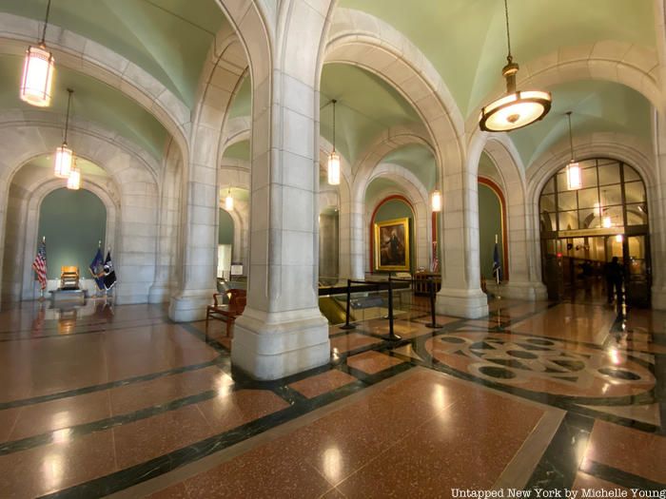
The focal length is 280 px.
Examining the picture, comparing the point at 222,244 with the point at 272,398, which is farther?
the point at 222,244

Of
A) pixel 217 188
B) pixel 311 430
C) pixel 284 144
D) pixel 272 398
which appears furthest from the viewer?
pixel 217 188

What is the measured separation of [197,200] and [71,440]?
194 inches

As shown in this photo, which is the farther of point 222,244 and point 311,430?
point 222,244

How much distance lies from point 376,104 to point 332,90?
1318mm

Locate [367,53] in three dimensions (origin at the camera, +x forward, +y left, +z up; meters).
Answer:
(5.11, -0.64, 3.63)

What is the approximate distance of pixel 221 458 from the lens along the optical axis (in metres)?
1.72

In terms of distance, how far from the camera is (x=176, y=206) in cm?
882

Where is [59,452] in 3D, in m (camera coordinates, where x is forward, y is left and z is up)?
(1.78, 1.76, -1.31)

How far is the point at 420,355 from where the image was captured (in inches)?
143

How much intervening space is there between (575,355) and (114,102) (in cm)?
1070

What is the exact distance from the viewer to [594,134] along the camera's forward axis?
8484 millimetres

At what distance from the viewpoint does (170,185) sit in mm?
8688

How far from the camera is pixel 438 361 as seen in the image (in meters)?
3.42

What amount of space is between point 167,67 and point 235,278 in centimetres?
825

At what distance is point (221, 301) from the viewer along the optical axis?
6816 millimetres

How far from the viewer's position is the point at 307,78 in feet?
11.8

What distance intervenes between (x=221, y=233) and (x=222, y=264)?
2067 mm

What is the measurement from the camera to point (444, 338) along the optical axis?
4.43 metres

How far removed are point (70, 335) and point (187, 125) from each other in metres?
4.57

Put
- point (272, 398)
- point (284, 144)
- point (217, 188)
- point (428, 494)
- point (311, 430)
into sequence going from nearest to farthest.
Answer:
point (428, 494)
point (311, 430)
point (272, 398)
point (284, 144)
point (217, 188)

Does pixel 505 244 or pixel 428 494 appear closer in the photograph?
pixel 428 494

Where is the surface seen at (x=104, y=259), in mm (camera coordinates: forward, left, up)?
(11016, 9140, -380)
